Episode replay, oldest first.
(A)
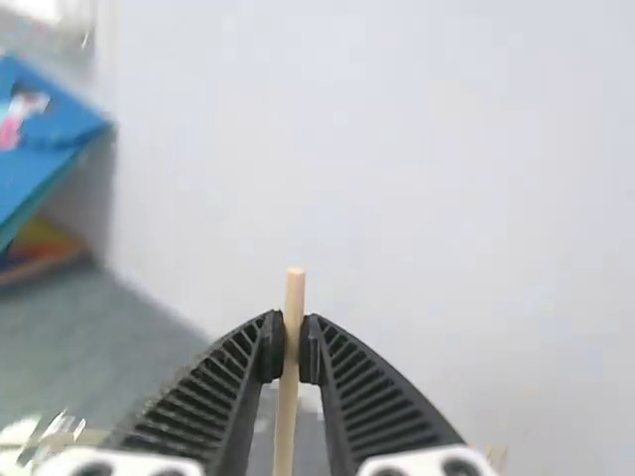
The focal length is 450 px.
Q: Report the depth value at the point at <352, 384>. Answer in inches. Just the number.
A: 4
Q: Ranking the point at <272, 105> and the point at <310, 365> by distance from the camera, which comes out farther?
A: point at <272, 105>
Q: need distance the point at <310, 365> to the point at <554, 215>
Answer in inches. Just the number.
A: 10
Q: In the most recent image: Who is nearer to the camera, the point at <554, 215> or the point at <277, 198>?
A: point at <554, 215>
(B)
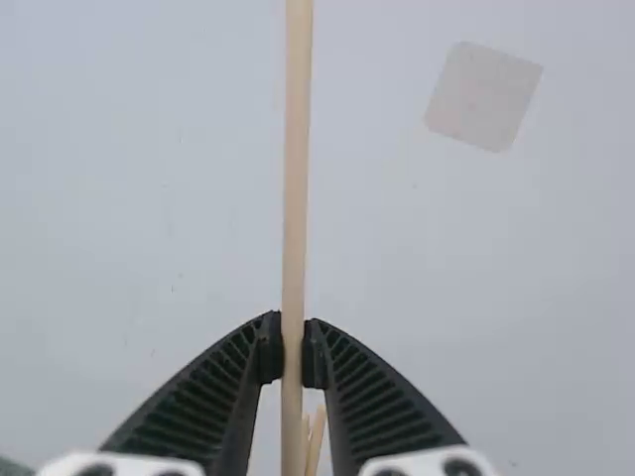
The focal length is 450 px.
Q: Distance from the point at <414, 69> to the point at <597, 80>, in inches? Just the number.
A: 4
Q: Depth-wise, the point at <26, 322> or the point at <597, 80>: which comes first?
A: point at <597, 80>
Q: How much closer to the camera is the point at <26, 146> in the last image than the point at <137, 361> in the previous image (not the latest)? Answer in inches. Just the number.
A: 6
